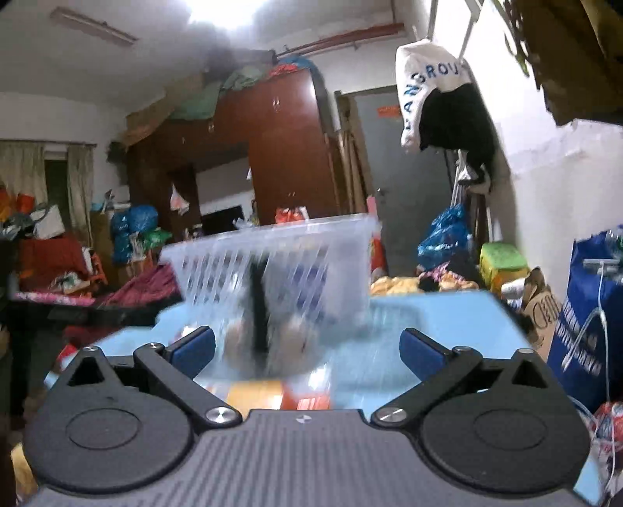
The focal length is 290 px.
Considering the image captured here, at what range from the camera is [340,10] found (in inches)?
89.54

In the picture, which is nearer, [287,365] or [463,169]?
[287,365]

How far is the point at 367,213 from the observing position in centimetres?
284.5

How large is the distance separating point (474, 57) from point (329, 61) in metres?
2.313

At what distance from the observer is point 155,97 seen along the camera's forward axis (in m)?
3.332

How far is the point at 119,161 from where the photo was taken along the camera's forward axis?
3366 millimetres

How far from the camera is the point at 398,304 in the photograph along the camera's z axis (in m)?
0.403

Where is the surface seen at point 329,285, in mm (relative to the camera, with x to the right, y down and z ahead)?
(22, 28, 313)

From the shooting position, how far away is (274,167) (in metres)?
2.654

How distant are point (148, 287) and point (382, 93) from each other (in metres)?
2.661

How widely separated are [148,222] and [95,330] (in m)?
3.330

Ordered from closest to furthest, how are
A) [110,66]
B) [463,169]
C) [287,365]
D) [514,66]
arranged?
[287,365] < [514,66] < [463,169] < [110,66]

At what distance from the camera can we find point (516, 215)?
39.66 inches

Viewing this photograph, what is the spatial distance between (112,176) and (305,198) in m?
2.950

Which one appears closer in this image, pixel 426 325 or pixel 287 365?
pixel 287 365

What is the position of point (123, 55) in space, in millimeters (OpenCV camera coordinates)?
(-2154, -2366, 2206)

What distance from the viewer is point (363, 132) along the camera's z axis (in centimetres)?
263.5

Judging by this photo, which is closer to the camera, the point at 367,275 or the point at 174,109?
the point at 367,275

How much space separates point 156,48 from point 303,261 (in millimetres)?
3603

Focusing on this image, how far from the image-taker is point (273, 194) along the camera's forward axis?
2.712 metres

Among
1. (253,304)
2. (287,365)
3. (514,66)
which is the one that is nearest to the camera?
(287,365)

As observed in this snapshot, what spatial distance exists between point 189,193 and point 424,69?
3099 mm

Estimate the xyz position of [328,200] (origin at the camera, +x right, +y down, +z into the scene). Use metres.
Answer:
(0.171, -0.532, 2.566)
